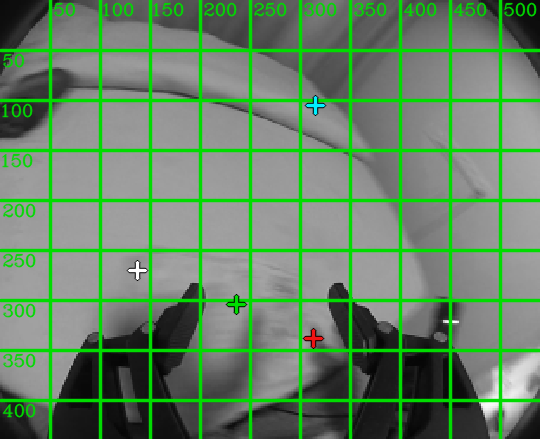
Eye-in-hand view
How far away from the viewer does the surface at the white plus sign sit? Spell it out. Twenty centimetres
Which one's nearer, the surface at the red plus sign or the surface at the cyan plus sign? The surface at the red plus sign
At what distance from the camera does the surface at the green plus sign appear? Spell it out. Twenty-four centimetres
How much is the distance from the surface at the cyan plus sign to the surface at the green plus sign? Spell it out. Seventy-five centimetres
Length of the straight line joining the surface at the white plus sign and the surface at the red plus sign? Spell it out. Twenty-five centimetres
